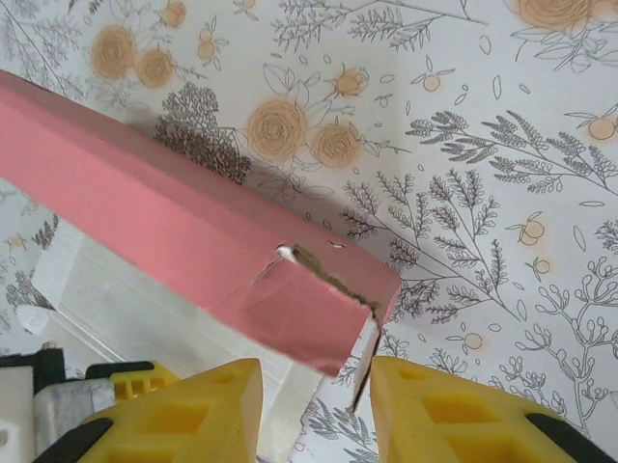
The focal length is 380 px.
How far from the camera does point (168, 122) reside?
26.5 cm

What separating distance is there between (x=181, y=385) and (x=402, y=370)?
0.047 metres

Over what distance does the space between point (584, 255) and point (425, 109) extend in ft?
0.377

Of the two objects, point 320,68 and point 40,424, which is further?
point 320,68

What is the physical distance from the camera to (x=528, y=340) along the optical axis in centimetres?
20.3

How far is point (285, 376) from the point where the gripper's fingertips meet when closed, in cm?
16.1

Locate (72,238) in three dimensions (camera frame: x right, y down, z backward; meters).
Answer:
(-0.187, 0.006, -0.292)

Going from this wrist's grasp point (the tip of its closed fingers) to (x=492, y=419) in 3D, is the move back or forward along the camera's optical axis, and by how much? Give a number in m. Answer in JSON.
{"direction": "back", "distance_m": 0.030}

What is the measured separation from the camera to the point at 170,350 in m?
0.267

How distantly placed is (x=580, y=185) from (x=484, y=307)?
0.266 ft

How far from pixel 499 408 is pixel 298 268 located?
6.1 cm

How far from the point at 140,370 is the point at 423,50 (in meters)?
0.249

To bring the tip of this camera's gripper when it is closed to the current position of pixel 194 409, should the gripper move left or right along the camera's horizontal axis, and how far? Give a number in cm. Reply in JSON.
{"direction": "left", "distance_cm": 2.4}

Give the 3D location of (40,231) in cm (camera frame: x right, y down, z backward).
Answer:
(-22.0, 0.0, -30.1)

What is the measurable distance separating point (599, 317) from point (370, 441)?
0.144 metres

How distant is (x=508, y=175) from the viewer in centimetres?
20.4

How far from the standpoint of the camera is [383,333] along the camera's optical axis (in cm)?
22.5

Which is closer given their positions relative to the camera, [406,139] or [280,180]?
[406,139]

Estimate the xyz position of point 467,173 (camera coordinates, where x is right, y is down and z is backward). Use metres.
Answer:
(0.087, -0.033, -0.210)

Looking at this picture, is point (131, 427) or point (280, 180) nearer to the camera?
point (131, 427)

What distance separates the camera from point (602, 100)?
7.54 inches

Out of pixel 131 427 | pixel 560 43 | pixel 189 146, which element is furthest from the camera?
pixel 189 146

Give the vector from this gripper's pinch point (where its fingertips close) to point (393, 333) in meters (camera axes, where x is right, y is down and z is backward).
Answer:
(0.047, 0.025, -0.130)

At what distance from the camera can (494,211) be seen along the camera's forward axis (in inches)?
8.13

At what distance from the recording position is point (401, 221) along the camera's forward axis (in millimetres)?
221

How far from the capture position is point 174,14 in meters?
0.263

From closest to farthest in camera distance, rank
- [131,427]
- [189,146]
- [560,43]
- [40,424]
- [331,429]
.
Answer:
[131,427]
[40,424]
[560,43]
[331,429]
[189,146]
